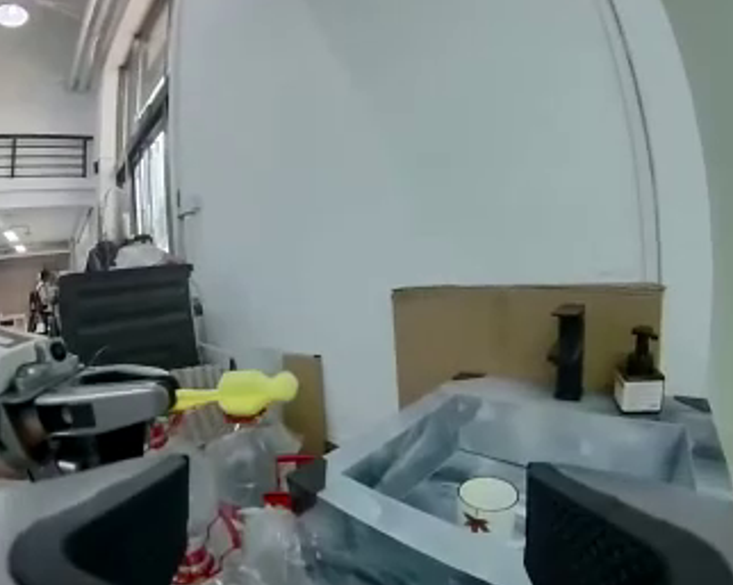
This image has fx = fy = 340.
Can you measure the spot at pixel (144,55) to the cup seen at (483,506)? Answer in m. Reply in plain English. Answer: About 5.694m apart.
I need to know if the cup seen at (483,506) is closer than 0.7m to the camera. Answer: Yes.
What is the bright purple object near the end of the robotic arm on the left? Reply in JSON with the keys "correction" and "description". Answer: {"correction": "The object is yellow, not purple.", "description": "A yellow object with a rounded end"}
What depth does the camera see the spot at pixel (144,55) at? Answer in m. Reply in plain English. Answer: Its depth is about 3.612m.
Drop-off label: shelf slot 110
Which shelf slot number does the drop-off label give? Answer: The drop-off label gives shelf slot 110.
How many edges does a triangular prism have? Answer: Nine edges
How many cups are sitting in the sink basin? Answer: Just one
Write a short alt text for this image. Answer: A wide-angle view past dark gripper fingers shows a grey sink, a yellow object beside a robotic arm, and a pale wall.
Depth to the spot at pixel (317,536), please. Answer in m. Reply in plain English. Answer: I'd estimate 0.391m.
